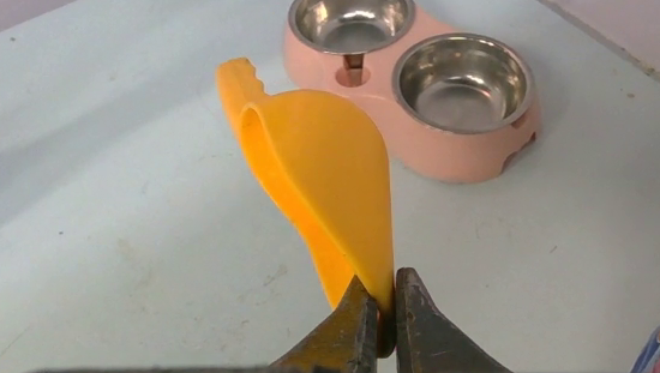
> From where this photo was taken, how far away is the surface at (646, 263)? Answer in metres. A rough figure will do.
It's about 0.41 m away.
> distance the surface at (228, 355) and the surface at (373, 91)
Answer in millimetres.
Just about 265 mm.
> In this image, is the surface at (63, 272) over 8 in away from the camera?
yes
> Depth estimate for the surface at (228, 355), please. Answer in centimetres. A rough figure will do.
41 cm or so.
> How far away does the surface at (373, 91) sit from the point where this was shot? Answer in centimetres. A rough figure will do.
49 cm from the camera.
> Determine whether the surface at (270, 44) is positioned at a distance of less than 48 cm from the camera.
no
